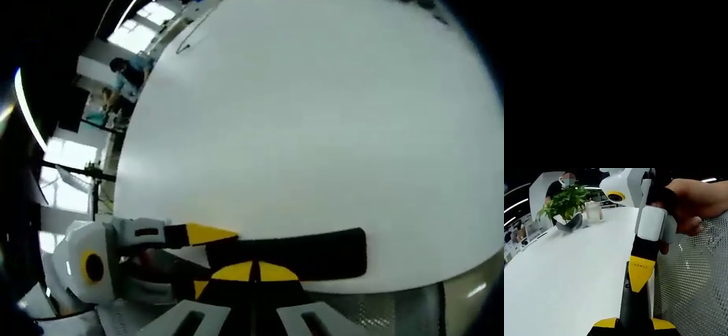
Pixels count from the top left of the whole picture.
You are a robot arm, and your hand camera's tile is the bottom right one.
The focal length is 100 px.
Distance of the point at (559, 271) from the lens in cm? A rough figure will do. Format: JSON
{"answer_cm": 24}
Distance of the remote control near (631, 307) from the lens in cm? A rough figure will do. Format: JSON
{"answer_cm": 10}
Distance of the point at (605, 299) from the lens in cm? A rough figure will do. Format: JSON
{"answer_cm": 15}
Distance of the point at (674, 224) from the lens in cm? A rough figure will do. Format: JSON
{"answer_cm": 9}
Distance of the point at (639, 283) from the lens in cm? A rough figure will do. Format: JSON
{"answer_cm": 10}
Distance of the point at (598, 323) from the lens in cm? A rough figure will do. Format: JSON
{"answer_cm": 8}
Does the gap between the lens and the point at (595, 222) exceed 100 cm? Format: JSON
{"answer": false}
